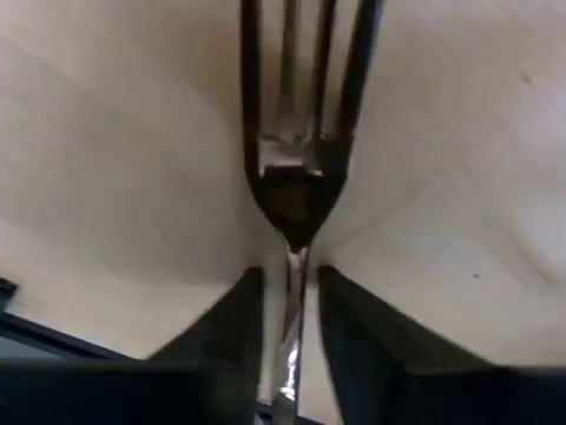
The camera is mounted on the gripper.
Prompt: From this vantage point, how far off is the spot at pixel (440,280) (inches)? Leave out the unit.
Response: 4.1

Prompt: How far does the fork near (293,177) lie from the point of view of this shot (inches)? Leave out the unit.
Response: 3.0

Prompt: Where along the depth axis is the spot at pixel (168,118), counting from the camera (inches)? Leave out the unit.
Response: 2.8

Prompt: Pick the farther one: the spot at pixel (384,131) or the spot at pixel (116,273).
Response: spot at pixel (116,273)

